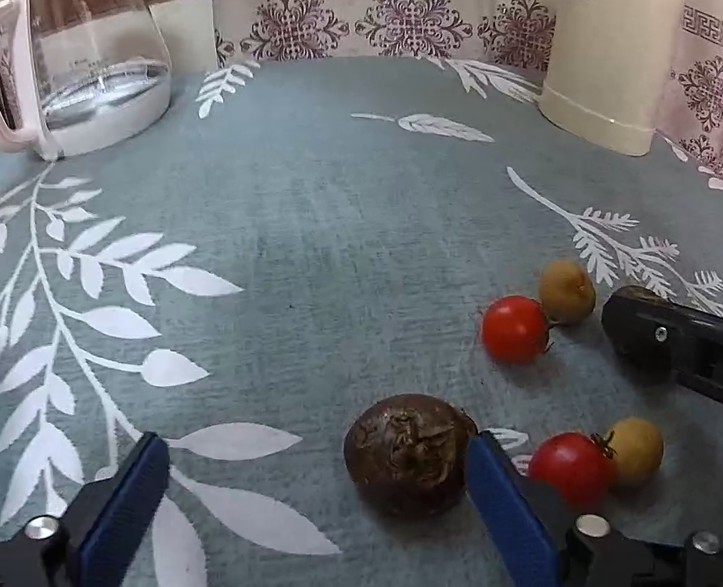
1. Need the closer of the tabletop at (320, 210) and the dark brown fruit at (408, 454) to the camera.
The closer one is the dark brown fruit.
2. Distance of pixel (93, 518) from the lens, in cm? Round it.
Roughly 6 centimetres.
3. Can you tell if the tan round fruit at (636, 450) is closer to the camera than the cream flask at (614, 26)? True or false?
true
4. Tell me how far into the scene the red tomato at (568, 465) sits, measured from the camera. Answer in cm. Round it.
That's 12 centimetres.
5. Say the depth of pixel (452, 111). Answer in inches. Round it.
Around 14 inches.
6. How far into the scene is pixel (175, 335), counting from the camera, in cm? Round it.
The depth is 17 centimetres.
